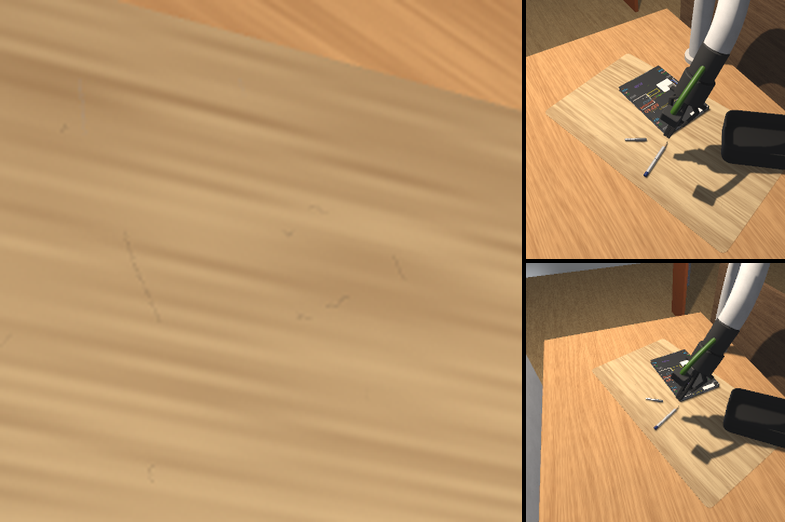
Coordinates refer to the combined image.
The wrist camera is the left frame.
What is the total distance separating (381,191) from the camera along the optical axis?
24.4 cm

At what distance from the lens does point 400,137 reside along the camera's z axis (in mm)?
247

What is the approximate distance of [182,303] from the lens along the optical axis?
0.223 m

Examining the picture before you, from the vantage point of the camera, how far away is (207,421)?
22.2 cm

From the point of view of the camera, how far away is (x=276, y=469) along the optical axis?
22.6 centimetres
